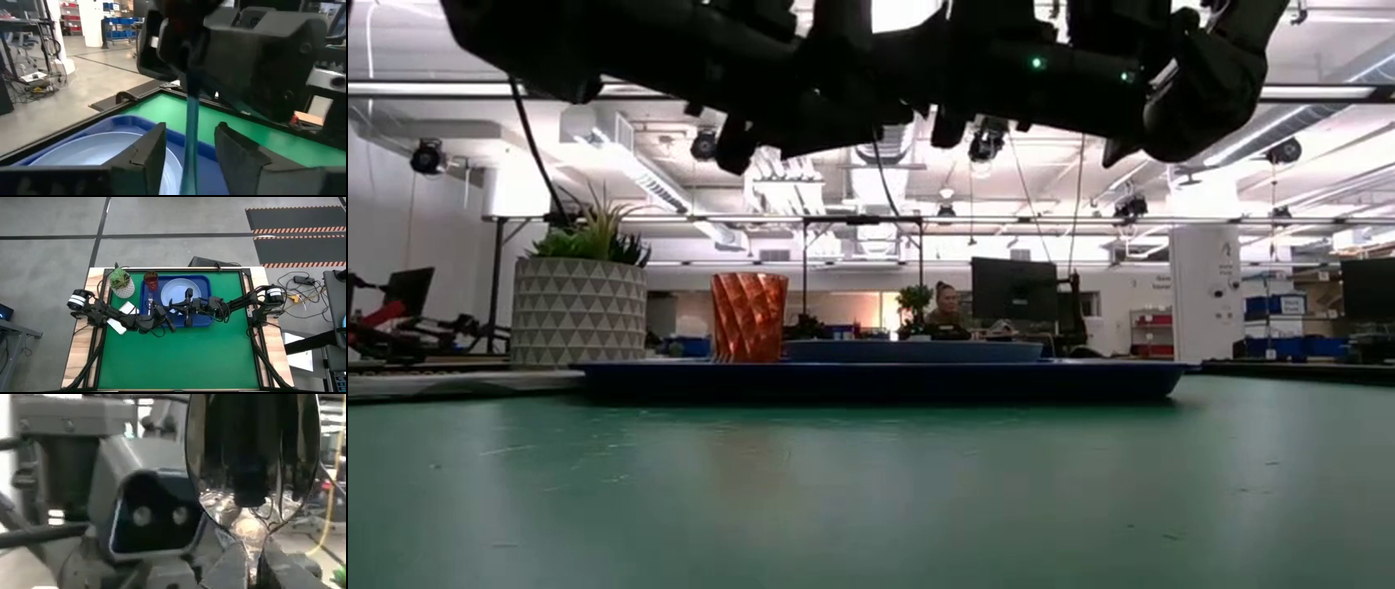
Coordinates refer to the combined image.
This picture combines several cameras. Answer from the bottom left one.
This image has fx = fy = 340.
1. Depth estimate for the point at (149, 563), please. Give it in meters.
0.164 meters
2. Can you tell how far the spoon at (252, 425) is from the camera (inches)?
4.6 inches
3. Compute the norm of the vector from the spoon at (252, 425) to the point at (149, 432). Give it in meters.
0.229 meters
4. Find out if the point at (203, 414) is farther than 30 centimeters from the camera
no
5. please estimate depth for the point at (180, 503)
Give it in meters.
0.162 meters
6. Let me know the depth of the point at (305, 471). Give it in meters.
0.115 meters
